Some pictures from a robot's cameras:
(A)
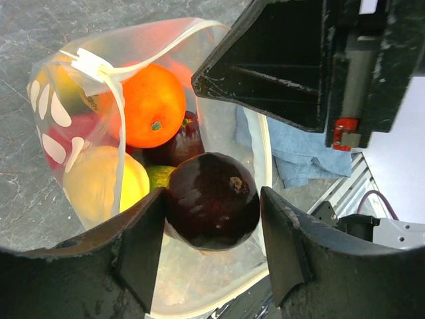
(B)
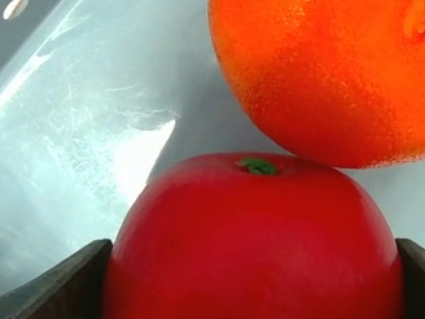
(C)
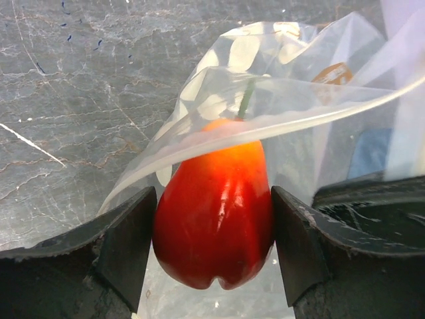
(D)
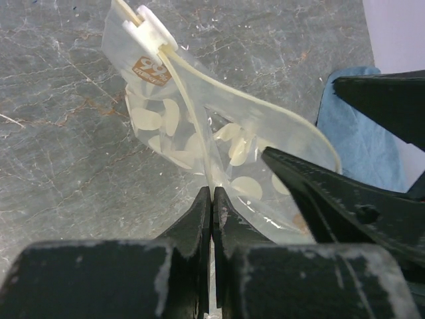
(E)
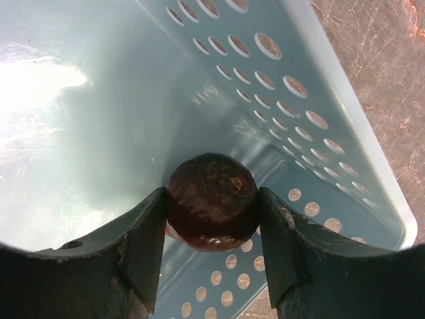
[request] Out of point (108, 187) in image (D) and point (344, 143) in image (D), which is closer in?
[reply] point (108, 187) in image (D)
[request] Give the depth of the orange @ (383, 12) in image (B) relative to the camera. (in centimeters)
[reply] 9.7
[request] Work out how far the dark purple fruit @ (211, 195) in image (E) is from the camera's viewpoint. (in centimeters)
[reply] 12.1
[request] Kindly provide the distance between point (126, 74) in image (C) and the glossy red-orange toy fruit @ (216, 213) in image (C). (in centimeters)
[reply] 22.3
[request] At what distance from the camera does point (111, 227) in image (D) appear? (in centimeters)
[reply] 26.7
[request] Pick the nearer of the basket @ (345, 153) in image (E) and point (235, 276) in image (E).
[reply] basket @ (345, 153) in image (E)
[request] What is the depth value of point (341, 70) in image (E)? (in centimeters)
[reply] 6.2
